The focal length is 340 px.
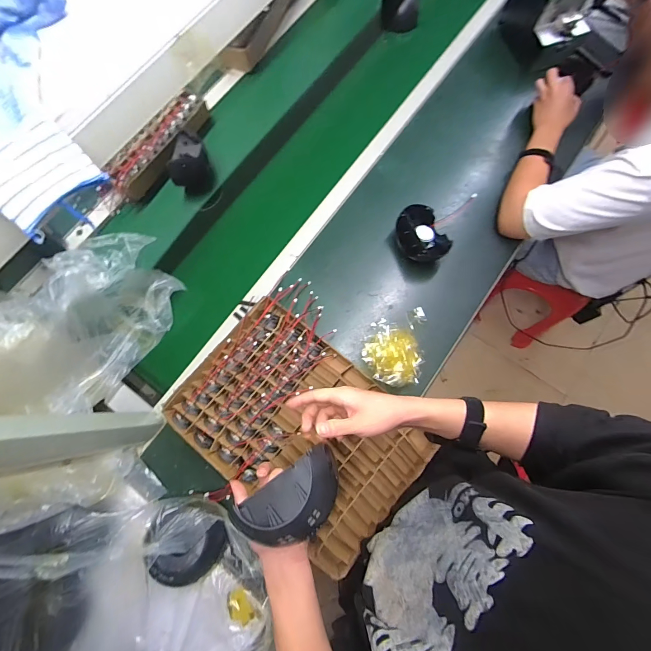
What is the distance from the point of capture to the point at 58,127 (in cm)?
26.1

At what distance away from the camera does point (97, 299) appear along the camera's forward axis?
71.8 cm

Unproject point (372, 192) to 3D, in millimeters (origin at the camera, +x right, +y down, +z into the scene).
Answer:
(118, -333, 838)

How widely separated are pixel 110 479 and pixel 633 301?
4.612 feet

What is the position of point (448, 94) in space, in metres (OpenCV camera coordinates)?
(0.327, -0.614, 0.890)

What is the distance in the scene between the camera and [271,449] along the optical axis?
0.640 m

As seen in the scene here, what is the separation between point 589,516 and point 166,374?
80.9cm

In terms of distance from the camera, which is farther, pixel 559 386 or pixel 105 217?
pixel 559 386

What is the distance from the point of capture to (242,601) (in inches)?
24.00

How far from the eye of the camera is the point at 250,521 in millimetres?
357

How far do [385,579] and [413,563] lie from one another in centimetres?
5.1

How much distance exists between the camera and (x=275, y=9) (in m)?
0.894

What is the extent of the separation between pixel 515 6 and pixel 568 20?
0.133 meters

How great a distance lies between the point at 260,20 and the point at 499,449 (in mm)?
1113

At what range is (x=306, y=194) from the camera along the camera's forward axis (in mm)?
890

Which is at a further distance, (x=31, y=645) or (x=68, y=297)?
(x=68, y=297)

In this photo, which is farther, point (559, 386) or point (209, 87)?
point (559, 386)

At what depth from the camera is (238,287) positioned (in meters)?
0.901

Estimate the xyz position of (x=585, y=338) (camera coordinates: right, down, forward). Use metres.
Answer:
(1.080, 0.054, 1.394)

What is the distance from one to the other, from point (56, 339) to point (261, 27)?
91.7 cm

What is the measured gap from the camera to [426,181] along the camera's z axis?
33.67 inches

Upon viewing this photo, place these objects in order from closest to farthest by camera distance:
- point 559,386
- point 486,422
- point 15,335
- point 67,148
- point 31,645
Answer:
point 67,148 < point 486,422 < point 31,645 < point 15,335 < point 559,386

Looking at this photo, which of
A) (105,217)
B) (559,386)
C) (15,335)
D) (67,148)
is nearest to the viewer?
(67,148)
